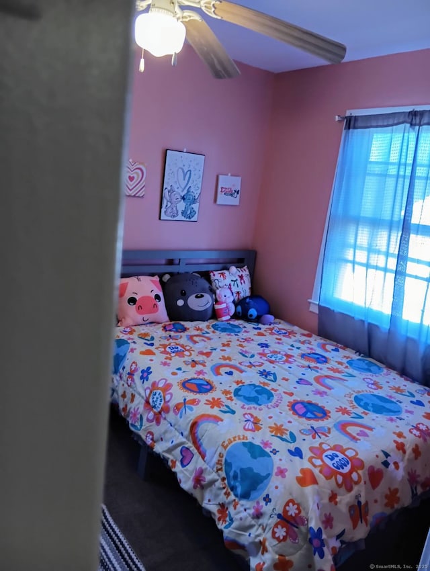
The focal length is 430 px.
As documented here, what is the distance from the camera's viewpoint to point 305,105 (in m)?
3.45

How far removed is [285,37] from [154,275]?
2124mm

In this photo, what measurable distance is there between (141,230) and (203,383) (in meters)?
1.46

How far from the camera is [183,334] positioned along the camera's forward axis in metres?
3.03

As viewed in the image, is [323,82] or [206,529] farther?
[323,82]

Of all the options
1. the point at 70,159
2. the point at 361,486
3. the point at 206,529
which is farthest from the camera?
the point at 206,529

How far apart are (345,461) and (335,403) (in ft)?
1.62

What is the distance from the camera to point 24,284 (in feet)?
0.73

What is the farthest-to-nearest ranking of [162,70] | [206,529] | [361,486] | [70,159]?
[162,70] → [206,529] → [361,486] → [70,159]

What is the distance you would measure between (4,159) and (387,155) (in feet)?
9.86

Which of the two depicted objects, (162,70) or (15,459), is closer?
(15,459)

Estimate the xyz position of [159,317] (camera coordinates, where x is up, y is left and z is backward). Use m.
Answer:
(-0.24, 0.41, -3.18)

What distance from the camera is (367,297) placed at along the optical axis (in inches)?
117

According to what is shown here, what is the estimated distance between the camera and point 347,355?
2.99 m

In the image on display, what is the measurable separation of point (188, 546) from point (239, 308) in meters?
1.92

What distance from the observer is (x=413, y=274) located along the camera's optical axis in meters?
2.73

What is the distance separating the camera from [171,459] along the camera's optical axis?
211 centimetres

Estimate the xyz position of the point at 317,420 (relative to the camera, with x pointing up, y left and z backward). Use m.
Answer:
(-0.66, -0.50, -2.08)

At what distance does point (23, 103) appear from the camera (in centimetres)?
20

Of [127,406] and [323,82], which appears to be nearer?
[127,406]

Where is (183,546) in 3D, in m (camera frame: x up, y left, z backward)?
(-1.24, 0.15, -2.02)

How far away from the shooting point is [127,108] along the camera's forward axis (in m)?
0.23

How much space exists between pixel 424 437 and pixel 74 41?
91.9 inches
